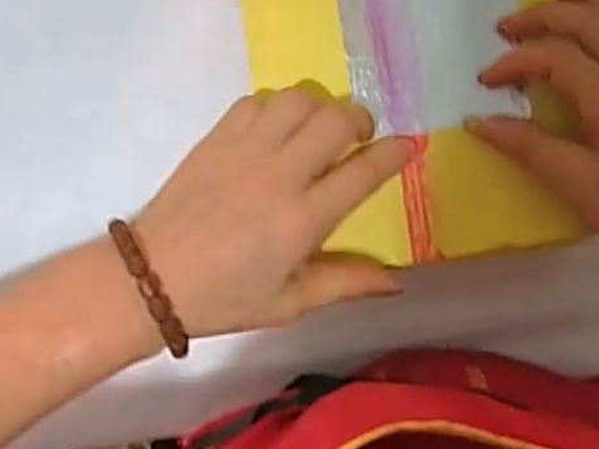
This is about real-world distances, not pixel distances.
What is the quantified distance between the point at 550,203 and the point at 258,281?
0.143 metres

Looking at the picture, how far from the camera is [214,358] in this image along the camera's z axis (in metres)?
0.429

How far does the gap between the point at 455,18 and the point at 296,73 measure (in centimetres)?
8.2

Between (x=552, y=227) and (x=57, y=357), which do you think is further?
(x=552, y=227)

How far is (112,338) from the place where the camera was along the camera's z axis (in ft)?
0.988

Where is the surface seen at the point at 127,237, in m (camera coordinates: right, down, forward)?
(-0.068, 0.005, 0.312)

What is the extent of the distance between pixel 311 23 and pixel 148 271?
14.6 cm

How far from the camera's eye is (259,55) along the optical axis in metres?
0.366

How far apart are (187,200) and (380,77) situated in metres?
0.116

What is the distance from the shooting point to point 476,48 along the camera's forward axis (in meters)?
0.355

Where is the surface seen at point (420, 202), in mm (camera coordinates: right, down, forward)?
(58, -11, 357)

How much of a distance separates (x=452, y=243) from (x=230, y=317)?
0.115 meters

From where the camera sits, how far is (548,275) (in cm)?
45.5

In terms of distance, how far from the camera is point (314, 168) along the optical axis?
310mm

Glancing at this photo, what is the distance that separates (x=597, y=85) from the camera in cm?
31.1

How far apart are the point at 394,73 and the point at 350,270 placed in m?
0.099

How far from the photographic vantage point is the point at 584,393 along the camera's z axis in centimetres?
38.6

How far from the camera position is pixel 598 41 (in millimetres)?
318

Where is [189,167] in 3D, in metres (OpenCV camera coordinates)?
(-0.046, -0.025, 0.324)
